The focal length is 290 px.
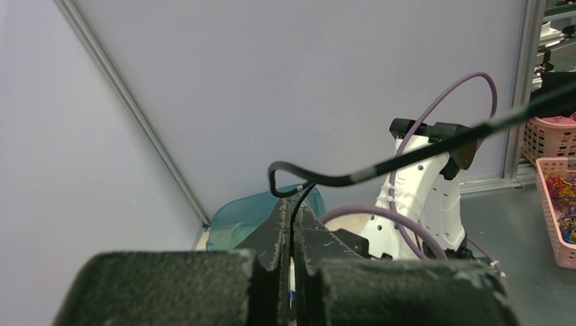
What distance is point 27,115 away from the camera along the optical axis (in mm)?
604

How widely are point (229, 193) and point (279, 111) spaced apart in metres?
0.38

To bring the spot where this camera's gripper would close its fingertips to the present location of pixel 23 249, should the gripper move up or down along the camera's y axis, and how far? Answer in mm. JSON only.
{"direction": "down", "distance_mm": 147}

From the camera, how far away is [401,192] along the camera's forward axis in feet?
1.29

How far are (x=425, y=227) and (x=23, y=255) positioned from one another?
30.41 inches

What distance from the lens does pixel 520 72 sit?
2.265ft

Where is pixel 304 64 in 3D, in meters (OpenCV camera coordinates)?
(0.030, -0.253, 0.756)

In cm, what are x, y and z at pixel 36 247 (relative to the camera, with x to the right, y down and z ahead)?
(-51.2, 16.9, 57.8)

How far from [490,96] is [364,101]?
0.32 meters

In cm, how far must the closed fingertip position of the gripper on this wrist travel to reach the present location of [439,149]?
27.0

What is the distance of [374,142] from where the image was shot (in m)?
0.86

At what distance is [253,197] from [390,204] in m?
0.67

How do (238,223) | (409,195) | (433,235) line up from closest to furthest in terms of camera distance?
(409,195), (433,235), (238,223)

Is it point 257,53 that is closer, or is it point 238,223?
point 257,53

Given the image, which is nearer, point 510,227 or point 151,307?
point 151,307

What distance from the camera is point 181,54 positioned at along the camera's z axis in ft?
2.55

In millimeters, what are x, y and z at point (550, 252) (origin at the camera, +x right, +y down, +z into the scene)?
(580, 201, 653)

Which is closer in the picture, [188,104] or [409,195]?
[409,195]

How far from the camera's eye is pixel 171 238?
949 mm

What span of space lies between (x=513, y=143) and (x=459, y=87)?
232 mm

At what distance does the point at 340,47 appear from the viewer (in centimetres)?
72.3

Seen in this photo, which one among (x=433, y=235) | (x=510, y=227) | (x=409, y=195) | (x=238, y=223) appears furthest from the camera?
(x=238, y=223)

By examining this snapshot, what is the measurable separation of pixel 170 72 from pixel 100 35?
0.20 m

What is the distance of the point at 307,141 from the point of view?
885 millimetres

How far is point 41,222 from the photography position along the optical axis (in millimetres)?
595

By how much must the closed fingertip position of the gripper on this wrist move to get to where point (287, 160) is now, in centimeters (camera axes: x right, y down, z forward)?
(-1.6, -2.7, 78.3)

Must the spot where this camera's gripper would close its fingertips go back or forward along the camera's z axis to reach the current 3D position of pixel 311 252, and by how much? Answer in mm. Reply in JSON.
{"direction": "back", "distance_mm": 67}
